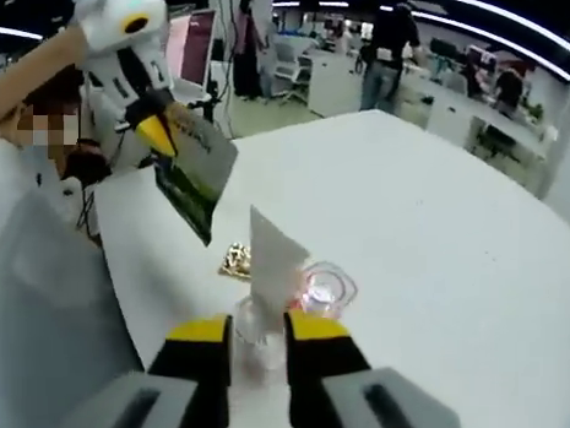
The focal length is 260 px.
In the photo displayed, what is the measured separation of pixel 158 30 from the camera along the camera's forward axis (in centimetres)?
17.7

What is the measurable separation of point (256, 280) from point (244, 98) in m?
3.491

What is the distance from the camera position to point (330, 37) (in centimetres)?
394.3

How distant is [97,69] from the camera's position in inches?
6.34

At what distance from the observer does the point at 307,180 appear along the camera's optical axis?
1.833ft

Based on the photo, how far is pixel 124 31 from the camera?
142mm

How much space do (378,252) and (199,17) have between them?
0.698 meters

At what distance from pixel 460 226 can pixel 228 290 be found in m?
0.490

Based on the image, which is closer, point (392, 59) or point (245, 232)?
point (245, 232)

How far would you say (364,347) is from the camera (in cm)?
28.2

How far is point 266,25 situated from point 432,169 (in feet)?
11.685

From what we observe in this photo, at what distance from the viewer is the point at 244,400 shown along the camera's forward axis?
0.733 feet

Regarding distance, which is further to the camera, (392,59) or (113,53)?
(392,59)

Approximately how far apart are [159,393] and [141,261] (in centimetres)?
35.8

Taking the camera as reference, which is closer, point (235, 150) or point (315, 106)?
point (235, 150)

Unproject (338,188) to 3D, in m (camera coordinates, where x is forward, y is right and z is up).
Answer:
(0.548, 0.117, 0.055)

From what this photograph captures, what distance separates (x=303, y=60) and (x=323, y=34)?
1.991m

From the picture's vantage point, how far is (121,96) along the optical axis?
7.25 inches

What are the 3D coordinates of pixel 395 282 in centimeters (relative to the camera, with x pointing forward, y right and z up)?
(36.2, 17.1, -10.7)

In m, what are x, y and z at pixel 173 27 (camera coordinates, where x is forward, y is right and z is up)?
(0.614, -0.349, 0.604)

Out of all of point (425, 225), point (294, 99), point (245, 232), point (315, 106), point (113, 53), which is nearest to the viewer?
point (113, 53)

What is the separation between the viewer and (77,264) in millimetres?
292

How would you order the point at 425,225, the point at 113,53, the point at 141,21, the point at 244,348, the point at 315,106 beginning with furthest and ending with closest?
the point at 315,106 → the point at 425,225 → the point at 244,348 → the point at 113,53 → the point at 141,21
